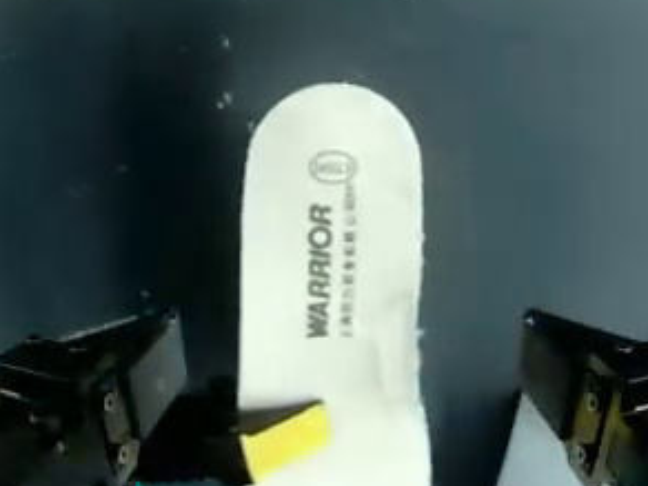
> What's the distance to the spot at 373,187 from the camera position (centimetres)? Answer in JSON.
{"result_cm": 16.9}
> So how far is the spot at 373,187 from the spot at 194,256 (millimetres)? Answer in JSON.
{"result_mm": 206}
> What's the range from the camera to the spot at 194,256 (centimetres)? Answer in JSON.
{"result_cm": 33.8}
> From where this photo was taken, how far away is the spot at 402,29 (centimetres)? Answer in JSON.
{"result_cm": 28.1}
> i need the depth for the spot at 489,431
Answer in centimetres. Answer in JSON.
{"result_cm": 41.2}
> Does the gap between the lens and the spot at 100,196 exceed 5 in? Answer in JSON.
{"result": true}
